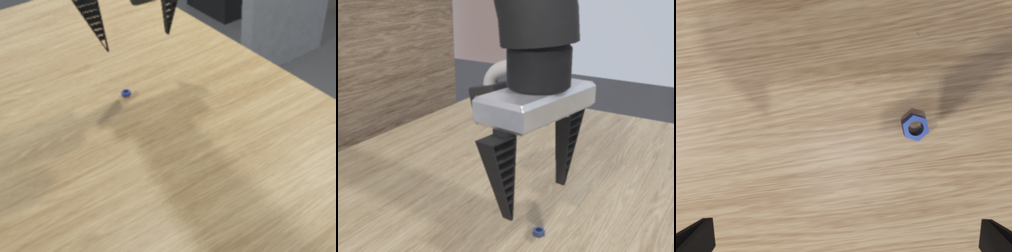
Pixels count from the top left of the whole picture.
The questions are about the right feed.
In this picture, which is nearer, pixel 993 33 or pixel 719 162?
pixel 993 33

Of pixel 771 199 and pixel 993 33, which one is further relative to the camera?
pixel 771 199

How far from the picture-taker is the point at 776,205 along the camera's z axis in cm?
17.6

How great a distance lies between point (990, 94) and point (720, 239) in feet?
0.592

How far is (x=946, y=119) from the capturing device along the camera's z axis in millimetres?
160

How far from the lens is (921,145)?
165mm

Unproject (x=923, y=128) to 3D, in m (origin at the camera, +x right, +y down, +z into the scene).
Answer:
(0.042, 0.002, 0.155)

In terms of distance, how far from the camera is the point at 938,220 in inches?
6.93

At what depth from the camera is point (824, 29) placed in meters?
0.150

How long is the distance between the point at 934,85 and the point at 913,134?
0.094ft

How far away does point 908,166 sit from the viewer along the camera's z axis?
0.168 meters

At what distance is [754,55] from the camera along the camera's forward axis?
6.07 inches

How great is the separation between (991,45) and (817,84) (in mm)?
93

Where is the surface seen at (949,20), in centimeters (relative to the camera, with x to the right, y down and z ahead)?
(5.3, -5.4, 14.8)

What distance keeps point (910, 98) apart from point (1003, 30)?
5.8cm

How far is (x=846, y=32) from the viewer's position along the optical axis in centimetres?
15.0
